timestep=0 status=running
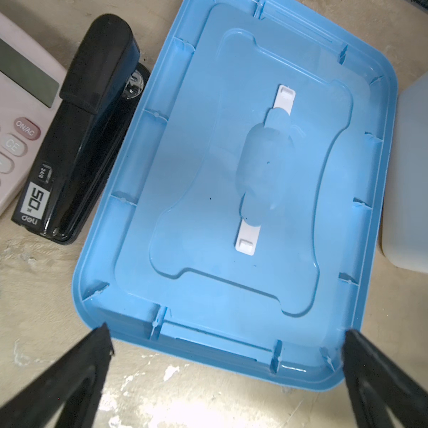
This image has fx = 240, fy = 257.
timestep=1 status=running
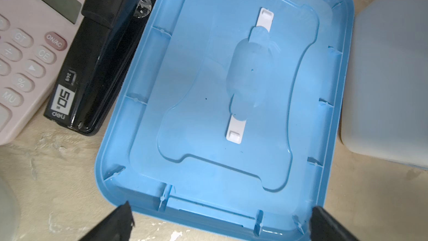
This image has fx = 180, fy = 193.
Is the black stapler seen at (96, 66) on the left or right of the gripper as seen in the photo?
left
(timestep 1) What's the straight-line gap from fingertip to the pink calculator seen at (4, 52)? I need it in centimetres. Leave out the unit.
21.3
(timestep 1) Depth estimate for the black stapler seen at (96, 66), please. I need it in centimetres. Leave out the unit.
14.9
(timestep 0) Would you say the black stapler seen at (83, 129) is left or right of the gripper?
left
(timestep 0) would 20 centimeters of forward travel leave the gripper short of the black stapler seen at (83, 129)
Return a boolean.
false
